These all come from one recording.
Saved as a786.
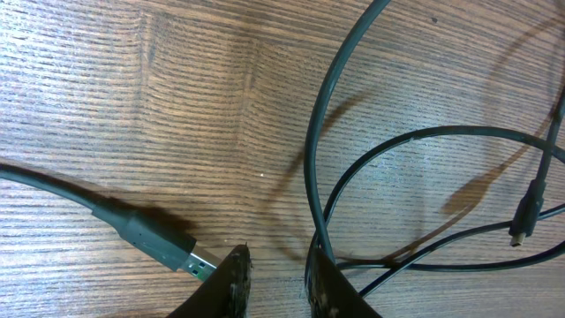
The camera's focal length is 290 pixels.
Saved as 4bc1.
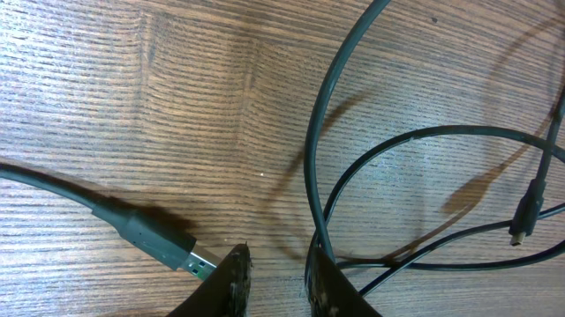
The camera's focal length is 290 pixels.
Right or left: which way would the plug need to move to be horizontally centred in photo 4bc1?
Left.

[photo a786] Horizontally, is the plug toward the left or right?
Right.

